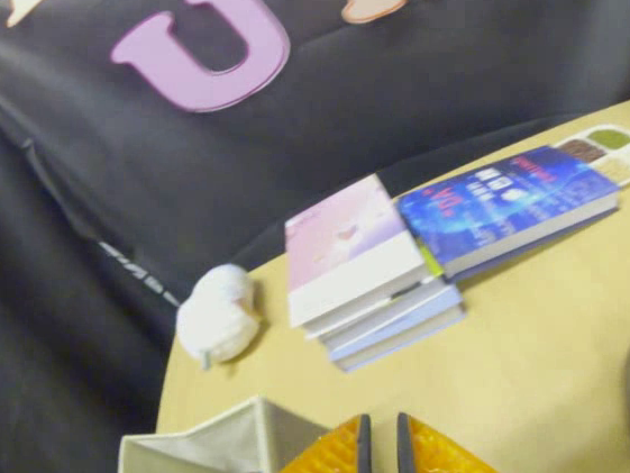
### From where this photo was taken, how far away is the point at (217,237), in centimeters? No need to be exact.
Close to 86 centimeters.

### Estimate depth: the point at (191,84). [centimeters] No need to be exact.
It's 66 centimeters away.

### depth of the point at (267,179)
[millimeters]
796 millimeters.

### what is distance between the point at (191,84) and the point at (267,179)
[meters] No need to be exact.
Looks like 0.29 meters.

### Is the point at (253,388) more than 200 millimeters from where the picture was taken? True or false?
True

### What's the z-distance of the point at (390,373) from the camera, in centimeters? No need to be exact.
39 centimeters from the camera.

